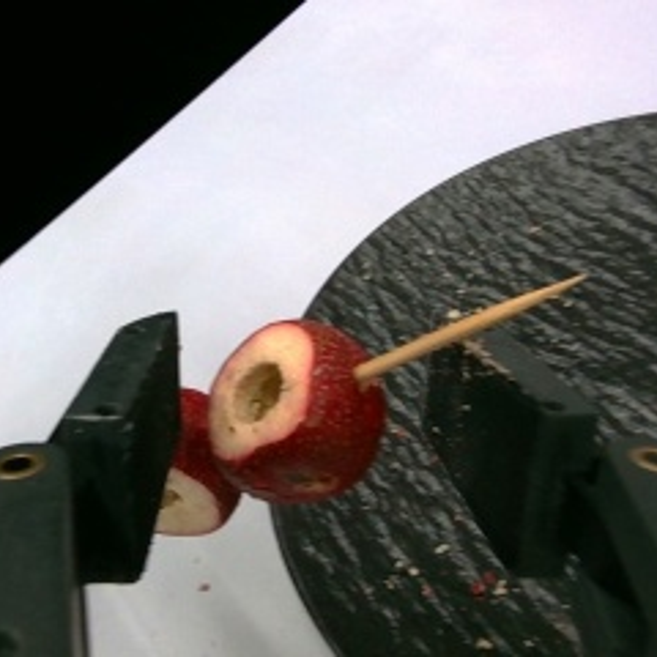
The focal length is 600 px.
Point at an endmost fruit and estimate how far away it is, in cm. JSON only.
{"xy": [297, 417], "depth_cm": 8.5}
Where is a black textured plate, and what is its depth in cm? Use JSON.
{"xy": [655, 201], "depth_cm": 18.9}
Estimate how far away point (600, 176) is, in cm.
20.4
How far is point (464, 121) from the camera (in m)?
0.295
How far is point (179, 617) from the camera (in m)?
0.196
